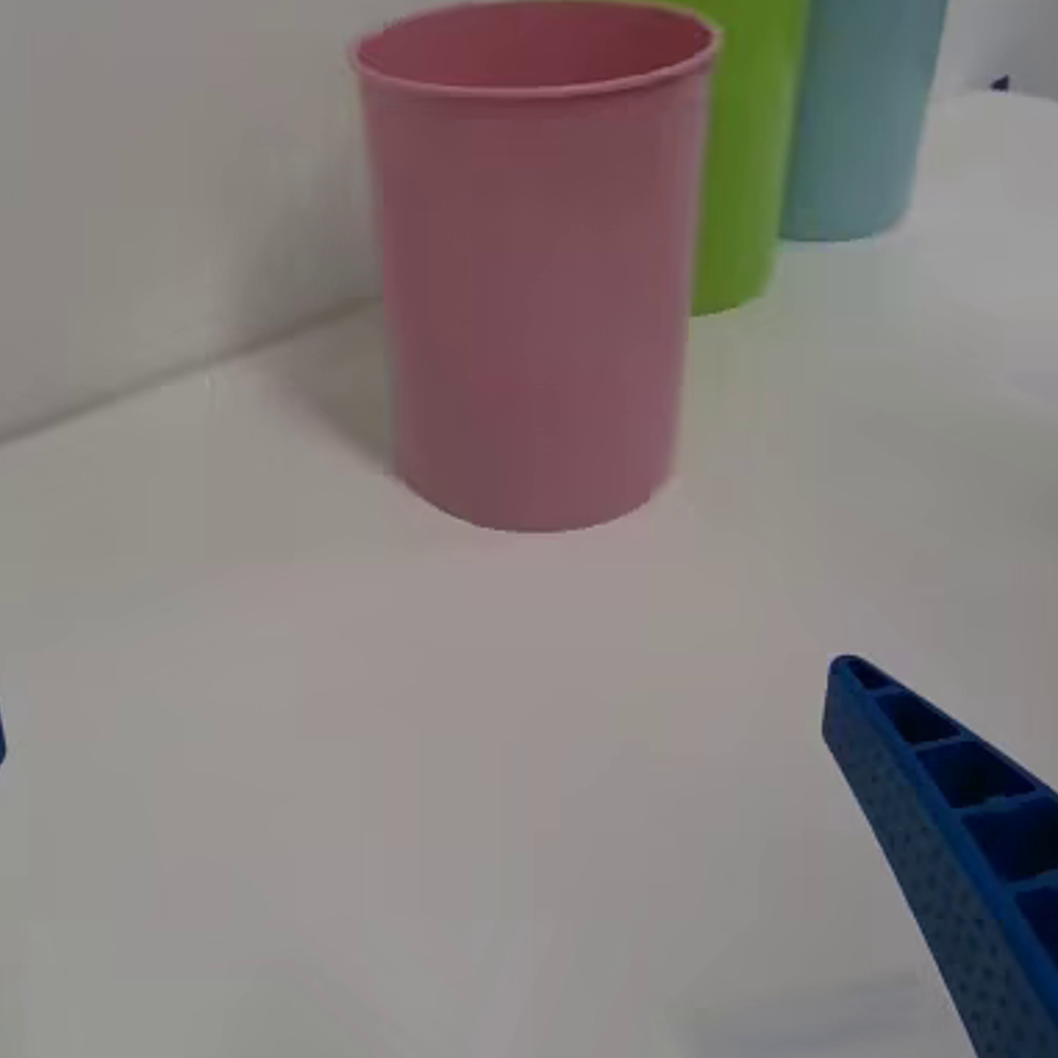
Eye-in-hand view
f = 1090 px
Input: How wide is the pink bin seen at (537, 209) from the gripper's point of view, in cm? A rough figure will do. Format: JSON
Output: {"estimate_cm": 14}
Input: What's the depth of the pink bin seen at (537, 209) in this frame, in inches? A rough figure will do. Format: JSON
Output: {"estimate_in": 18}
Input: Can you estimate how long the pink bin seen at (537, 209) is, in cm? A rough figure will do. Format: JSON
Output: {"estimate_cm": 27}
